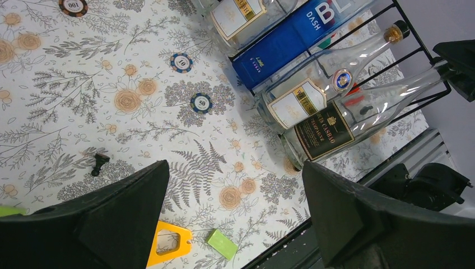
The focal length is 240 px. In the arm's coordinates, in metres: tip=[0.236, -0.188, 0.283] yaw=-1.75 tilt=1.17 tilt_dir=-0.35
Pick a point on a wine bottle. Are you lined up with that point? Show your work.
Wine bottle: at (240, 19)
Going straight down, the gripper lands at: (173, 189)
Offset right in the picture ≈ 0.071 m
Offset up in the picture ≈ 0.265 m
Picture right, in the arm's axes = (cos(yaw), sin(yaw)) = (cos(-1.75), sin(-1.75)) = (-0.178, -0.984)
Picture up, in the arm's axes = (-sin(yaw), cos(yaw)) = (0.984, -0.178)
Move = offset right * picture right + offset up * picture up = 0.071 * (-0.178, -0.984) + 0.265 * (0.984, -0.178) = (0.248, -0.117) m
New position = tip + move = (0.236, -0.188) + (0.248, -0.117) = (0.484, -0.305) m
Distance to move = sqrt(0.248^2 + (-0.117)^2) = 0.274 m
Lined up (within 0.02 m)? 0.274 >= 0.02, so no
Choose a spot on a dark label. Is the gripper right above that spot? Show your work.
Dark label: at (324, 133)
Going straight down, the gripper lands at: (173, 189)
Offset right in the picture ≈ 0.223 m
Offset up in the picture ≈ 0.091 m
Picture right, in the arm's axes = (cos(yaw), sin(yaw)) = (cos(-1.75), sin(-1.75)) = (-0.178, -0.984)
Picture up, in the arm's axes = (-sin(yaw), cos(yaw)) = (0.984, -0.178)
Move = offset right * picture right + offset up * picture up = 0.223 * (-0.178, -0.984) + 0.091 * (0.984, -0.178) = (0.050, -0.236) m
New position = tip + move = (0.236, -0.188) + (0.050, -0.236) = (0.286, -0.424) m
Distance to move = sqrt(0.050^2 + (-0.236)^2) = 0.241 m
Lined up (within 0.02 m)? 0.241 >= 0.02, so no
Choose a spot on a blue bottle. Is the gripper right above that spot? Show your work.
Blue bottle: at (322, 15)
Going straight down, the gripper lands at: (173, 189)
Offset right in the picture ≈ 0.182 m
Offset up in the picture ≈ 0.261 m
Picture right, in the arm's axes = (cos(yaw), sin(yaw)) = (cos(-1.75), sin(-1.75)) = (-0.178, -0.984)
Picture up, in the arm's axes = (-sin(yaw), cos(yaw)) = (0.984, -0.178)
Move = offset right * picture right + offset up * picture up = 0.182 * (-0.178, -0.984) + 0.261 * (0.984, -0.178) = (0.224, -0.226) m
New position = tip + move = (0.236, -0.188) + (0.224, -0.226) = (0.460, -0.414) m
Distance to move = sqrt(0.224^2 + (-0.226)^2) = 0.318 m
Lined up (within 0.02 m)? 0.318 >= 0.02, so no
